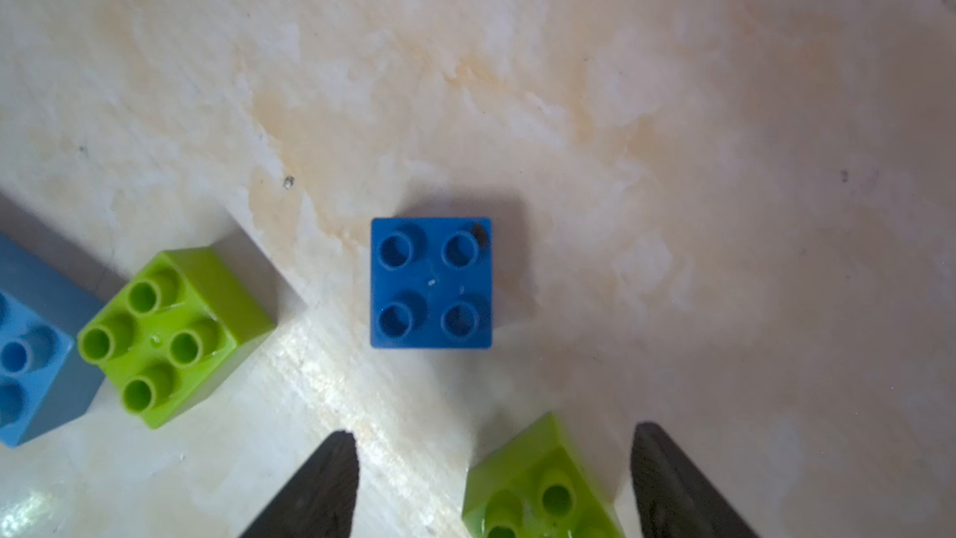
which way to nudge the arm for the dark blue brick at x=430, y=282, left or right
left
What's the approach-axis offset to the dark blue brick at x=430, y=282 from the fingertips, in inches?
1.1 inches
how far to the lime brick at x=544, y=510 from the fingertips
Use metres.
0.021 metres
